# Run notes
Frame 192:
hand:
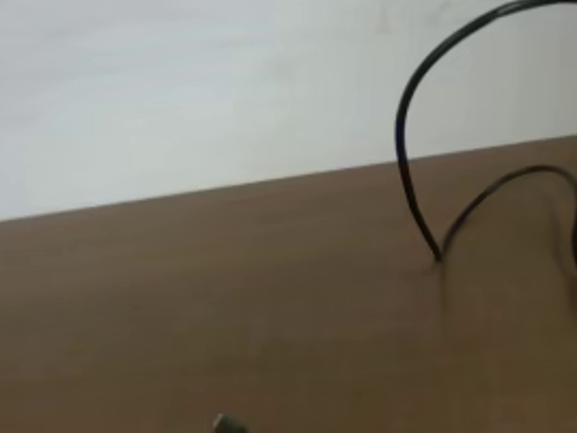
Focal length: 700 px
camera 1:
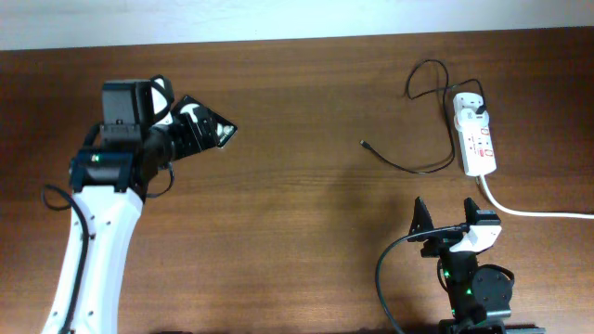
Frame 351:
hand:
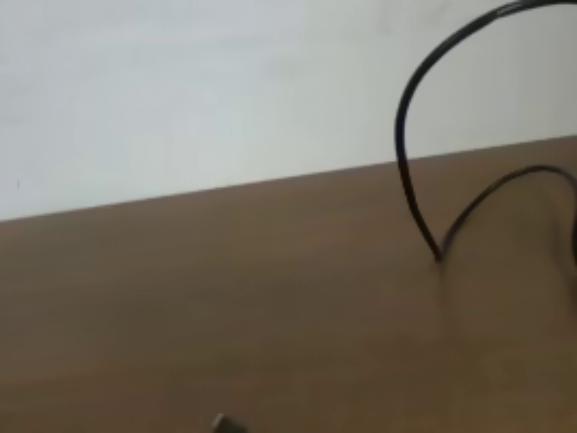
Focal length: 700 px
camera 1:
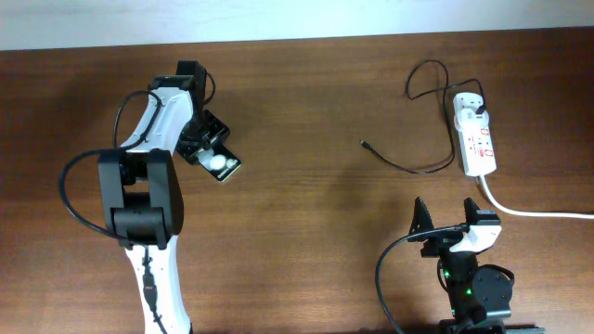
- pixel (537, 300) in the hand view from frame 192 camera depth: 407 mm
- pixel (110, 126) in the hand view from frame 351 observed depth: 648 mm
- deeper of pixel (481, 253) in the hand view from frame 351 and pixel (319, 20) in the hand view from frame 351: Pixel (319, 20) in the hand view from frame 351
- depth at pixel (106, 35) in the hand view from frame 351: 612 mm
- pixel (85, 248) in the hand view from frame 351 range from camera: 607 mm
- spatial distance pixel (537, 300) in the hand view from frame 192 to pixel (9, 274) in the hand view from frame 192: 420 mm
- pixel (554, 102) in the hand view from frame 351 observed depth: 596 mm
